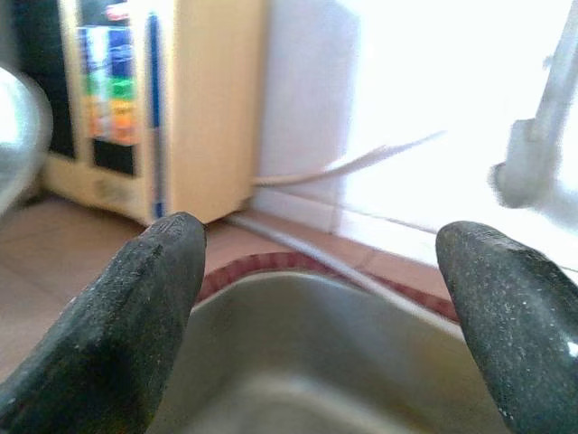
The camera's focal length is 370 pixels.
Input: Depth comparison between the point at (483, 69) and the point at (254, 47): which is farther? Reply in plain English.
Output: It would be the point at (254, 47).
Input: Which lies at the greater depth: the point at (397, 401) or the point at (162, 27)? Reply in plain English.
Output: It would be the point at (397, 401).
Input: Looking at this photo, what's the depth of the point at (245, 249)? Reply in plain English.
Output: It's about 38.3 cm away.
